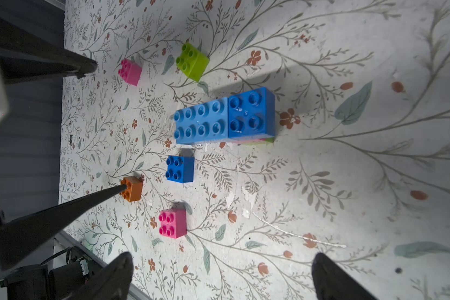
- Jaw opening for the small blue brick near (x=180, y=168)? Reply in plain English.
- Side to side, the width of the small blue brick near (x=180, y=168) is about 0.036 meters.
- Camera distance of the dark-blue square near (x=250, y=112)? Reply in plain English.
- The dark-blue square near (x=250, y=112) is at a depth of 0.135 meters.
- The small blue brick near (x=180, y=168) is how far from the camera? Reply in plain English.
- The distance between the camera and the small blue brick near (x=180, y=168) comes out to 0.234 meters.
